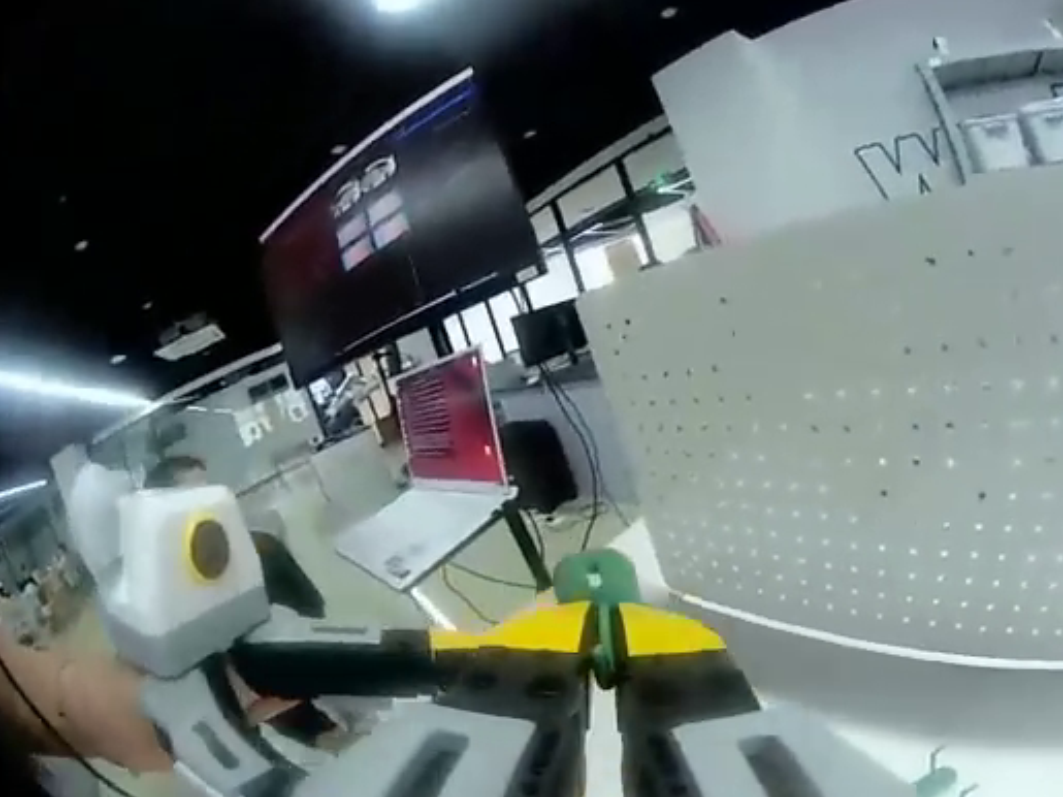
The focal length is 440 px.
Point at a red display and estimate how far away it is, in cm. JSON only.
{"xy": [448, 424], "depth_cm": 76.9}
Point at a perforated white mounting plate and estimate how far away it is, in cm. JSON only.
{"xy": [925, 424], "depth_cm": 22.5}
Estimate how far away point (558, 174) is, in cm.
414.2
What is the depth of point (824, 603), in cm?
33.3
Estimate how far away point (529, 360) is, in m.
2.96
